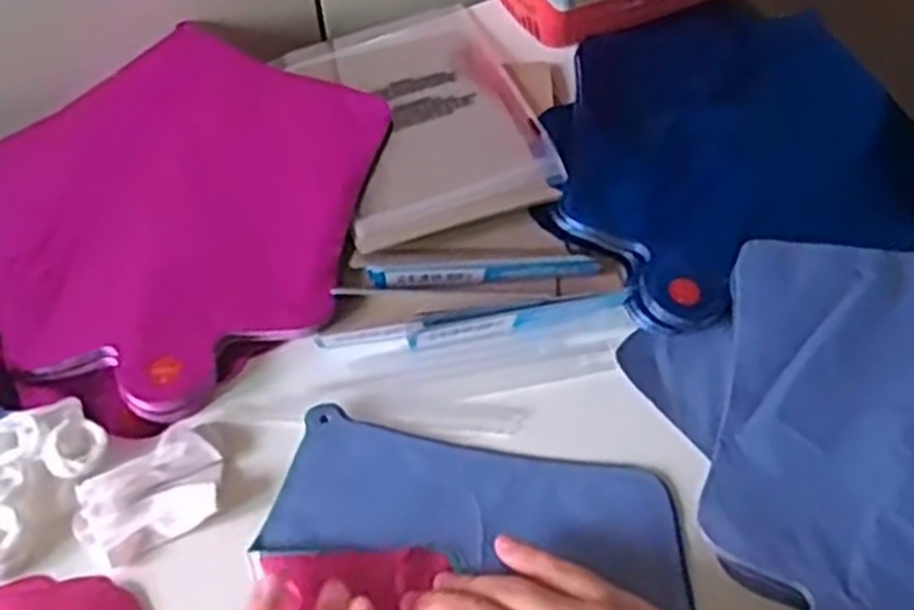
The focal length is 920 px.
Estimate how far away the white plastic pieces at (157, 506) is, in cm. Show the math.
Edges: (75, 539), (221, 453)
Physical span ≈ 7.6 cm
Span in pixels = √((221 - 75)² + (539 - 453)²) = 169 px
Distance from the camera = focal length · physical span / span in pixels = 920 · 7.6 / 169 = 41.4 cm
